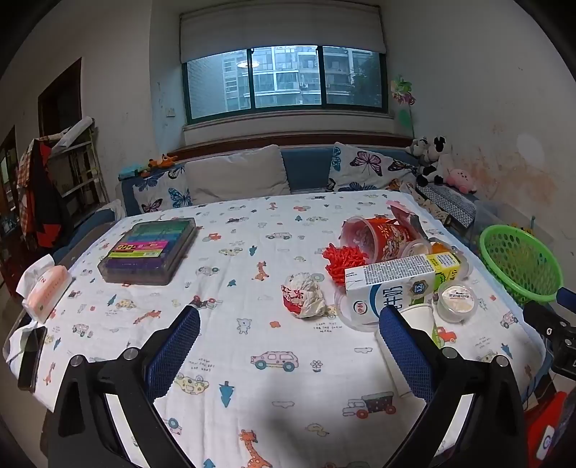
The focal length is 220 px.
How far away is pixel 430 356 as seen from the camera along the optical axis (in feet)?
0.205

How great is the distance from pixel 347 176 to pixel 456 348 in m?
1.171

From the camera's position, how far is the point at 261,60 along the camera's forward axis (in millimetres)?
1563

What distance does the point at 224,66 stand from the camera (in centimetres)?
156.8

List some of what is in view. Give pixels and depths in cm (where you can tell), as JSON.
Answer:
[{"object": "crumpled wrapper", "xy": [304, 295], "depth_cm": 26.3}, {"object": "printed tablecloth", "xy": [274, 360], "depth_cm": 23.1}, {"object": "tissue pack", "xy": [45, 288]}, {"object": "white milk carton", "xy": [389, 288], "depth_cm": 22.2}, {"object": "phone", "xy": [31, 360]}, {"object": "tipped red noodle cup", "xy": [382, 238], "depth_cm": 31.4}]

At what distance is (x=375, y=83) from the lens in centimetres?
168.2

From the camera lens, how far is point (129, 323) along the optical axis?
272 millimetres

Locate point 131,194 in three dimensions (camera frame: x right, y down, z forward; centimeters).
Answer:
(-109.4, -36.1, 125.6)

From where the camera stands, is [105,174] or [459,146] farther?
[105,174]

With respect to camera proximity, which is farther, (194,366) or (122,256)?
(122,256)

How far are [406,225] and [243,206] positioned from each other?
44.4 cm

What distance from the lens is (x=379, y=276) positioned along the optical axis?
0.231 meters

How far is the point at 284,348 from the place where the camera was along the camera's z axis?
0.804 ft

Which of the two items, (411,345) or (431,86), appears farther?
(431,86)

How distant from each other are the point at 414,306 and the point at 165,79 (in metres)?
2.101

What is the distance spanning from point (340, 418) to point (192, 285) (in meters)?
0.302

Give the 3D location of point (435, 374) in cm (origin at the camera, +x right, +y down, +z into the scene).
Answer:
(5.1, 4.5, 5.4)

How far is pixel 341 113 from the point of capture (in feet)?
5.756
